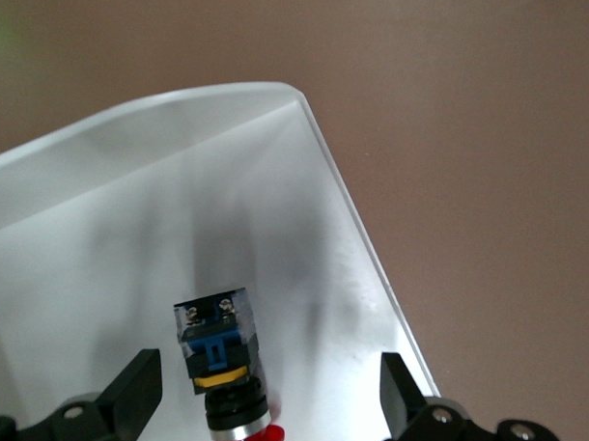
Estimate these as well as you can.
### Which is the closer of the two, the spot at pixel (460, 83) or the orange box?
I can't answer that: there isn't an orange box in the photo.

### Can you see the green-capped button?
No.

### Where in the image can you see a button?
(224, 373)

